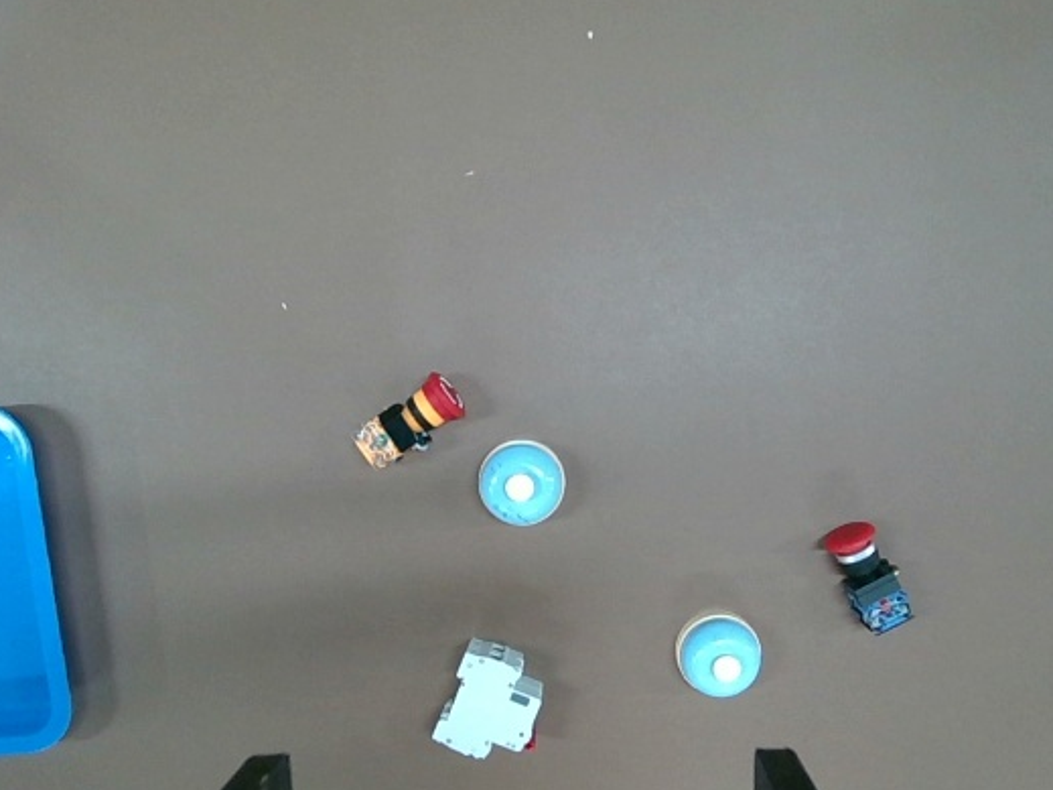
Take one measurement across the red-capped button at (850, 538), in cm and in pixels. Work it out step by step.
Actual span ≈ 3.7 cm
Edges: (824, 546), (875, 531)
Span in pixels = √((875 - 824)² + (546 - 531)²) = 53 px
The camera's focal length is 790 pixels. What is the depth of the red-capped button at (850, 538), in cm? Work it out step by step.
Distance from the camera = focal length × actual span / span in pixels = 790 × 3.7 / 53 = 55.2 cm
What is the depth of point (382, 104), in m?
0.553
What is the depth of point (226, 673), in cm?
61.3
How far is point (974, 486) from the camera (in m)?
0.585
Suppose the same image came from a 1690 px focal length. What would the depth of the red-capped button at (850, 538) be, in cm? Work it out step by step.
Distance from the camera = focal length × actual span / span in pixels = 1690 × 3.7 / 53 = 118.0 cm
